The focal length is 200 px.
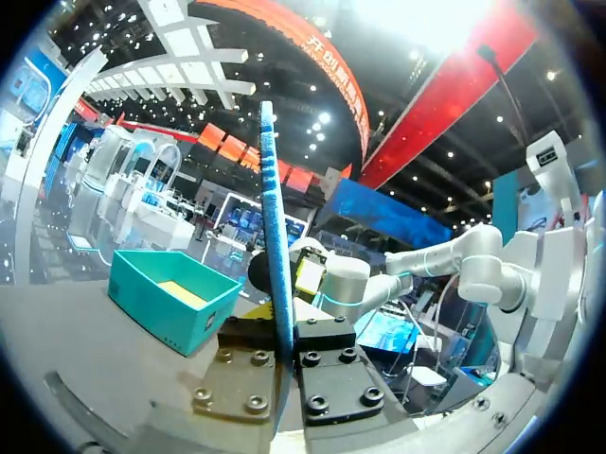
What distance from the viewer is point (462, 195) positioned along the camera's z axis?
4884 millimetres

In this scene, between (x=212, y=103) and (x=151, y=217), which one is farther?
(x=212, y=103)

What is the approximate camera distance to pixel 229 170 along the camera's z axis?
665.6 cm

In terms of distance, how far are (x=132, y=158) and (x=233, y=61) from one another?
3797mm

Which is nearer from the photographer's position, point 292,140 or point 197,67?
point 197,67

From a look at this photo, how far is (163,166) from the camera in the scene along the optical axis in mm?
5253

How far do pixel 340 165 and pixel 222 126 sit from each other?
15.258 ft

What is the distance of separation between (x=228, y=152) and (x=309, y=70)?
4.098 metres

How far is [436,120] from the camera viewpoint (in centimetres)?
275.0

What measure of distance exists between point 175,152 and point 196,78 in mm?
2513

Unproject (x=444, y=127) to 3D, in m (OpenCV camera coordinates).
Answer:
(2.736, -1.844, 2.619)

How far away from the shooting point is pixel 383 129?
4723mm

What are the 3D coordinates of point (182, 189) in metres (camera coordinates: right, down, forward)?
(-4.108, -1.326, 6.281)

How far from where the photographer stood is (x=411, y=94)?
3320 mm

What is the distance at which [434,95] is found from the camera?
254.9cm

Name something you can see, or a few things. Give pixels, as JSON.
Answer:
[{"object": "ceiling lamp", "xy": [445, 19]}]

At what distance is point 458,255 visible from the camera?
39.0cm

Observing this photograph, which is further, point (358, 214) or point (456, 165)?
point (456, 165)
